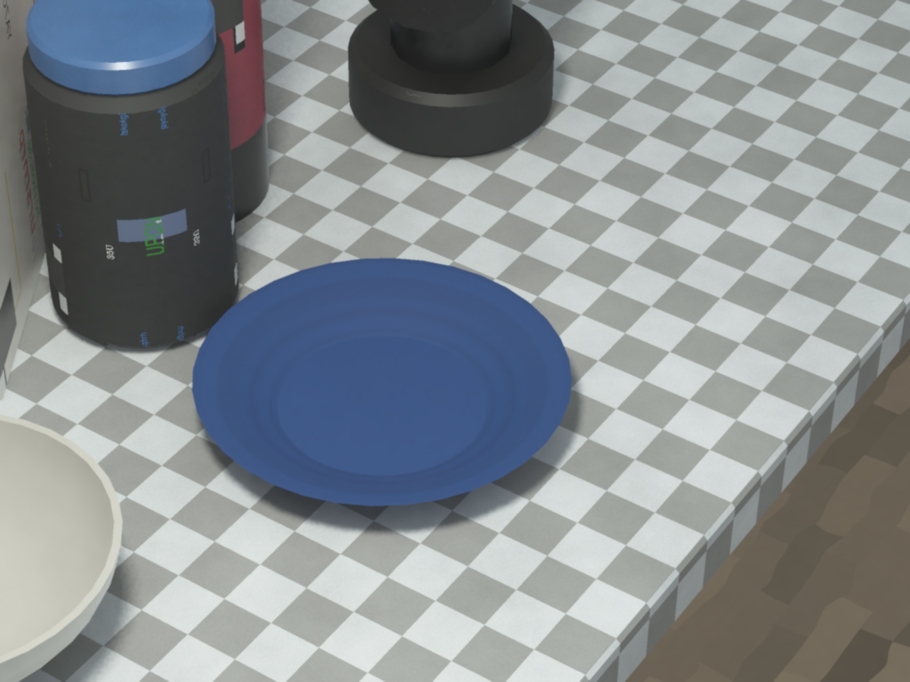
- What's the distance from my viewpoint to the jar at [133, 166]? I need it in metres. Leave out the unit.
= 0.950
- What's the distance from my viewpoint to the plate at [381, 382]? I need it in metres. Leave out the unit.
= 0.995
- What's the distance from my viewpoint to the surface at [848, 624]? I need it in metres. Leave out the unit.
= 2.190
- What's the distance from my viewpoint to the surface at [581, 195]? I need it in metres. Leave out the unit.
= 1.102
- What's the distance from my viewpoint to the surface at [211, 229]? I need it in metres. Leave out the unit.
= 0.990
